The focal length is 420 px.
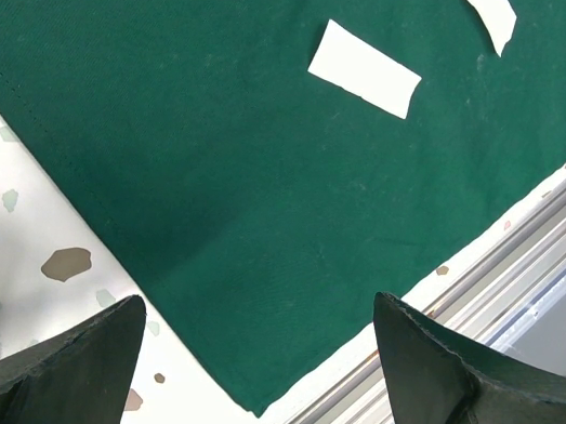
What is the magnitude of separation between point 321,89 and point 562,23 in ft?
0.617

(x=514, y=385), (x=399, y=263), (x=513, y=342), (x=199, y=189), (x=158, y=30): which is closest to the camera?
(x=514, y=385)

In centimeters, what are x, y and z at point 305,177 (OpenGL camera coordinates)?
(1.1, 1.7, -21.4)

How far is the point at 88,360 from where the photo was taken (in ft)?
0.332

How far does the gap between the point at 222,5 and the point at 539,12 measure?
0.207 meters

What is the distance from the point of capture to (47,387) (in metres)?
0.083

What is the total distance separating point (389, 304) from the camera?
0.426 feet

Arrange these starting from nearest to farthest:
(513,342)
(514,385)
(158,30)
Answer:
(514,385), (158,30), (513,342)

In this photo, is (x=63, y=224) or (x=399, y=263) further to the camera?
(x=399, y=263)

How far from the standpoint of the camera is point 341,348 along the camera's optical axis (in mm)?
272

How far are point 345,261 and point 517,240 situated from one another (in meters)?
0.181

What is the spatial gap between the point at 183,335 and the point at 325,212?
97 mm

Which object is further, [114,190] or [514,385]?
[114,190]

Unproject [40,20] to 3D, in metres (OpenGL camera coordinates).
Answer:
(-0.081, 0.064, -0.142)

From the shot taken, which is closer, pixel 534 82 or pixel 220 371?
pixel 220 371

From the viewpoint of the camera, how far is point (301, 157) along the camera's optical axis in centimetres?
20.9

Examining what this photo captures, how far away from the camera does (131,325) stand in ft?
0.432

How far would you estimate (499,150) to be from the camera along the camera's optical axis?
0.284 meters

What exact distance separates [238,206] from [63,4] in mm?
103

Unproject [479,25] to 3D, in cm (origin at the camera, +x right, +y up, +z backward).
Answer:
(11.1, 10.5, -24.1)

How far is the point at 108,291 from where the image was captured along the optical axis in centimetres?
18.4

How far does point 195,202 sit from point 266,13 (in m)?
0.086

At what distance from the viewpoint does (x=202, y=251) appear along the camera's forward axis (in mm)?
199
